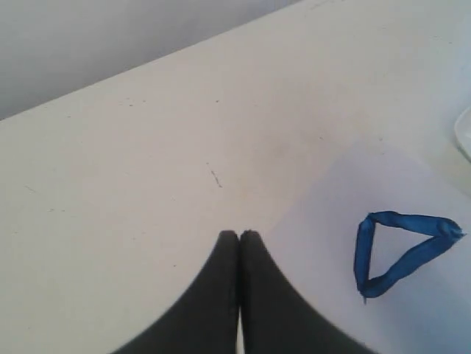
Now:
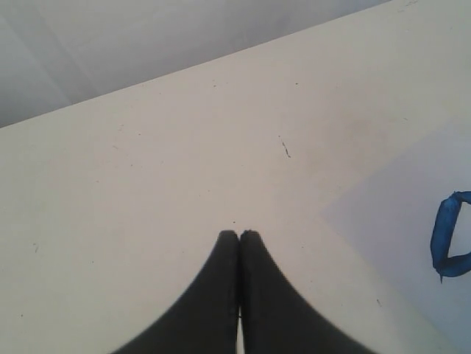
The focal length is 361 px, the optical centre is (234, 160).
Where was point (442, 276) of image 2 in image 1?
[366, 298]
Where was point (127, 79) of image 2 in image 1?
[28, 98]
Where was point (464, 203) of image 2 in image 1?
[377, 224]
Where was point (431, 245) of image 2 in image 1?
[354, 268]
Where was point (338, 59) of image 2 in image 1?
[254, 70]
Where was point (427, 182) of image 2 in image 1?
[346, 204]
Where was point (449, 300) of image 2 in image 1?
[373, 320]
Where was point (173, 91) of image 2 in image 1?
[85, 113]
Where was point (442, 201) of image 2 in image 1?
[360, 224]
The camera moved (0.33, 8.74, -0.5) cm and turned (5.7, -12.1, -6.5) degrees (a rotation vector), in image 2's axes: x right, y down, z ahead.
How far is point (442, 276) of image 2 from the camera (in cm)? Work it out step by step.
In image 1: (366, 298)
Lens distortion: small
Without the rotation = (366, 298) rotated by (-5.7, 12.1, 6.5) degrees = (448, 380)
Disparity in y = 380 − 276 = 104 px
Pixels from centre = 380 − 160 = 220 px
Depth = (focal length × move down − pixels from centre × move ahead) ÷ disparity = (361 × 8.74 − 220 × (-0.5)) ÷ 104 = (3155.14 − (-110)) ÷ 104 = 3265.14 ÷ 104 = 31.4 cm
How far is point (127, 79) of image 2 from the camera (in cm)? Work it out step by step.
In image 1: (28, 98)
Lens distortion: small
Without the rotation = (28, 98) rotated by (-5.7, 12.1, 6.5) degrees = (127, 122)
Disparity in y = 122 − 79 = 43 px
Pixels from centre = 122 − 160 = -38 px
Depth = (focal length × move down − pixels from centre × move ahead) ÷ disparity = (361 × 8.74 − (-38) × (-0.5)) ÷ 43 = (3155.14 − 19) ÷ 43 = 3136.14 ÷ 43 = 72.9 cm
